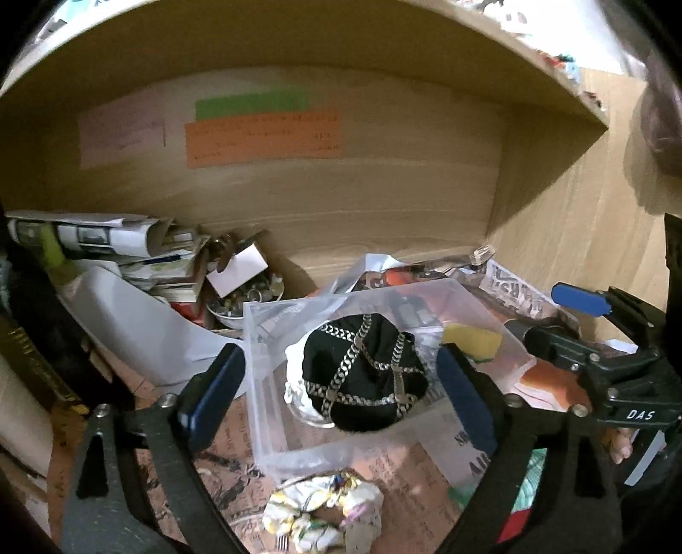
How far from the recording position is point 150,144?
0.237 metres

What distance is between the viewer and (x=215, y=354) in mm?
267

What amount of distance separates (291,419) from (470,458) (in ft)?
0.580

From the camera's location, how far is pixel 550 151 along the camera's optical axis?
0.938 ft

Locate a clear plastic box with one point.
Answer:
(261, 385)

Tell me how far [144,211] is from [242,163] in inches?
6.11

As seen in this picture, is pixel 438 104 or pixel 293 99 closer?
pixel 293 99

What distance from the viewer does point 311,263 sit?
40.6 cm

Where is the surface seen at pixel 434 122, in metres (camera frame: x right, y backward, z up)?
(0.142, -0.334, 0.234)

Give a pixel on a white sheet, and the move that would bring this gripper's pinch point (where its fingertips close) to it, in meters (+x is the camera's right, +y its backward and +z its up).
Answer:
(141, 323), offset (-0.199, -0.073, -0.013)

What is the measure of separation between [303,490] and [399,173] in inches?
15.87

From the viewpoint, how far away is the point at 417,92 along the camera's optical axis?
30.1cm

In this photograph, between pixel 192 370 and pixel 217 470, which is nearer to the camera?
pixel 217 470

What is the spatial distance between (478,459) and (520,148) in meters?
0.472

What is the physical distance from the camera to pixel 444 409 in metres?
0.162

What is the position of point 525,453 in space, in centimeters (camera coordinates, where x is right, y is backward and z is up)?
(4.9, -4.4, -4.7)

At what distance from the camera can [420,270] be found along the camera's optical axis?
481mm

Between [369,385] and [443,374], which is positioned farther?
[369,385]

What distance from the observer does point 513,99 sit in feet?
0.874

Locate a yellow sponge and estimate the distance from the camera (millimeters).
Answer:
(473, 341), 238 millimeters
